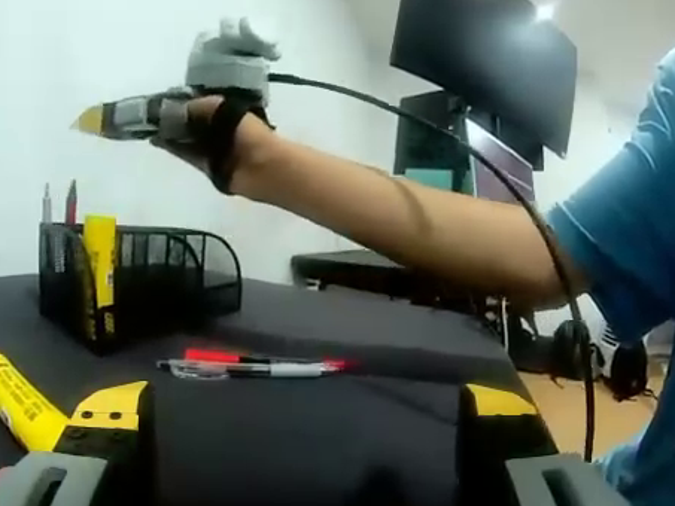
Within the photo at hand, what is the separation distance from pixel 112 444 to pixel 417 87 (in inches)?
99.14

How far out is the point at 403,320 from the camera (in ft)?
1.463

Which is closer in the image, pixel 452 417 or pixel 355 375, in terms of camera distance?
pixel 452 417

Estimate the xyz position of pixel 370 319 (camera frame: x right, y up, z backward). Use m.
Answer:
(0.047, -0.093, -0.436)

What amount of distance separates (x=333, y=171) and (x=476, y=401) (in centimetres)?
18.0

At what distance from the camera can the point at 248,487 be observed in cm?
10.7

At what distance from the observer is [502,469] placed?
59mm

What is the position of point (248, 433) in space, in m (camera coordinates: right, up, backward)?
(-0.046, -0.100, -0.148)

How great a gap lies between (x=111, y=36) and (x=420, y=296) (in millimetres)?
1260

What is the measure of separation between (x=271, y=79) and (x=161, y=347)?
0.827 feet

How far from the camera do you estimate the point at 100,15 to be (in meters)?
0.350

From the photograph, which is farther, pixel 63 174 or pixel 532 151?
pixel 532 151

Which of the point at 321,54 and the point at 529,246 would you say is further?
the point at 321,54

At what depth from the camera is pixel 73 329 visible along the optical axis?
0.697 ft

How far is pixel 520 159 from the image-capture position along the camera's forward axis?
2.195ft

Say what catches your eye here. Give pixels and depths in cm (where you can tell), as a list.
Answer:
- glue stick (97, 276): 20.6 cm
- red pen (252, 369): 22.1 cm
- holder (137, 283)
- black table (310, 316): 41.7 cm

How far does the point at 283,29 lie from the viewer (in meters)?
0.990

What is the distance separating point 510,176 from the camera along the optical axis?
616 mm
